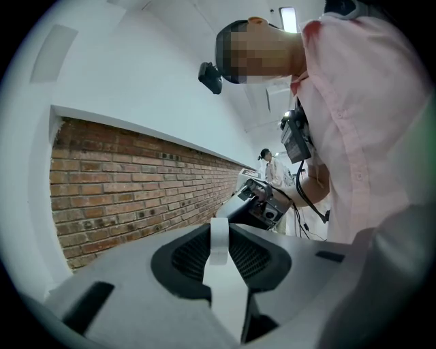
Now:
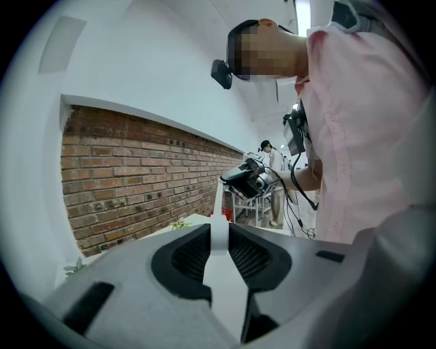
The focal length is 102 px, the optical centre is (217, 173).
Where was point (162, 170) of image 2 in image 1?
[155, 186]
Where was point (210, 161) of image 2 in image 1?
[206, 173]
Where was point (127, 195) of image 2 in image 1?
[118, 213]
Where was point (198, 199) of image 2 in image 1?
[195, 214]
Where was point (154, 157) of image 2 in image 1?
[146, 172]
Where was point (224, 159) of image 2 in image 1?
[220, 171]
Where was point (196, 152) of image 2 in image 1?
[191, 165]
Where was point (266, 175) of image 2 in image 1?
moved
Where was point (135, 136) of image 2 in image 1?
[126, 150]
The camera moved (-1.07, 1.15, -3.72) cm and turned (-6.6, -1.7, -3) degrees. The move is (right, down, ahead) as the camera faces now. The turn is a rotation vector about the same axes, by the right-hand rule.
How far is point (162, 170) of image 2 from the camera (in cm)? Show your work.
Match in image 1: (155, 186)
Lens distortion: too large to triangulate
Depth ≈ 70.8 cm
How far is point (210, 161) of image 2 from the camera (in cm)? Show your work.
Match in image 1: (206, 173)
Lens distortion: small
Corrected for the turn = (206, 173) rotated by (6.6, 1.7, 3) degrees = (209, 161)
Parallax in x = 209 - 210 = -1 px, too small to triangulate
Depth ≈ 128.4 cm
